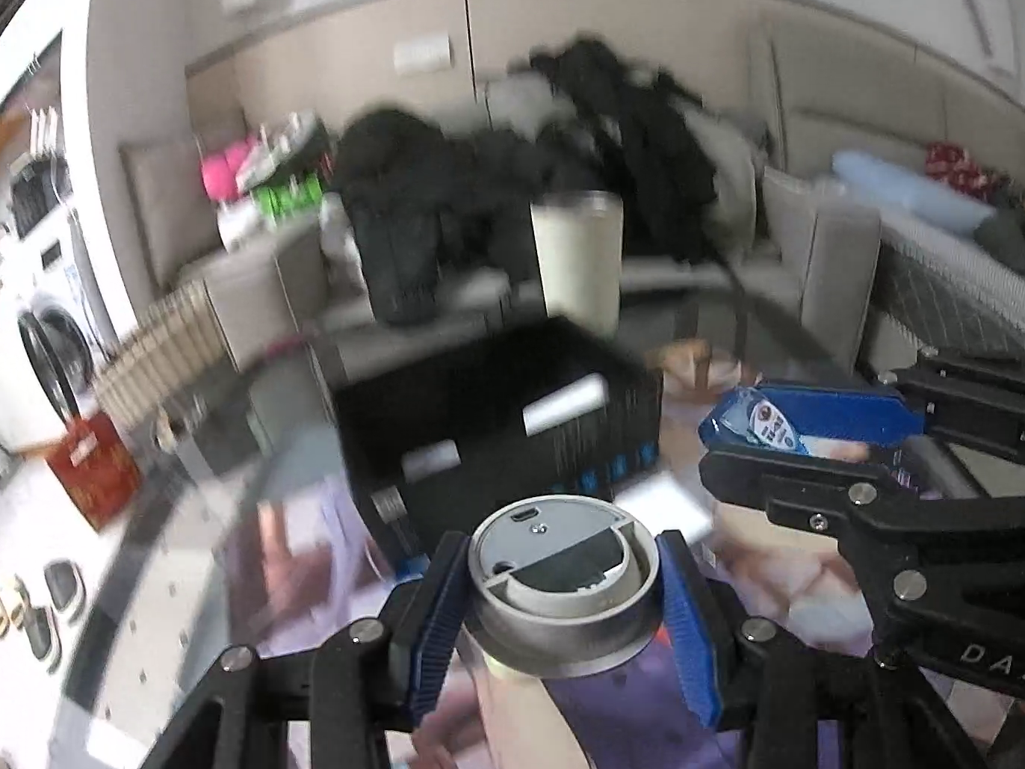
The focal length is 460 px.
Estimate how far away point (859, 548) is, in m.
0.083
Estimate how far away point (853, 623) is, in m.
0.190
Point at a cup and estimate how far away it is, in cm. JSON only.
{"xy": [577, 227], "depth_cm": 36.0}
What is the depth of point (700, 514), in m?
0.231
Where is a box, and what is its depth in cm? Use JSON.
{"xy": [469, 393], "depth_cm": 32.1}
